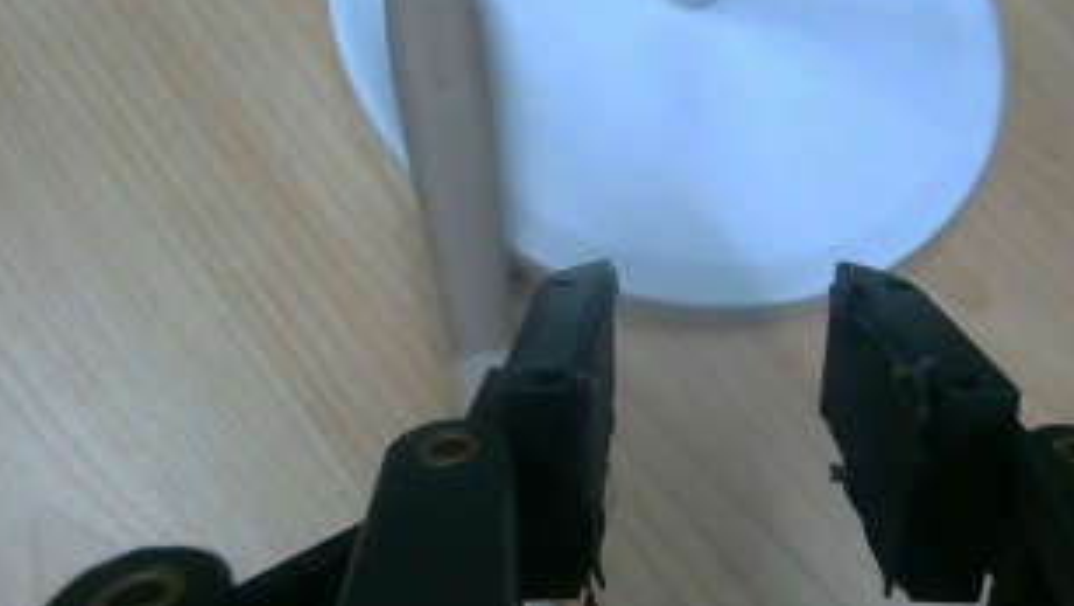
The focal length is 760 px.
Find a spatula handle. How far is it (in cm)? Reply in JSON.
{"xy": [453, 159], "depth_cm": 17.9}
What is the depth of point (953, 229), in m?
0.232
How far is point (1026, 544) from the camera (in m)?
0.070
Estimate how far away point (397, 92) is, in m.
0.184
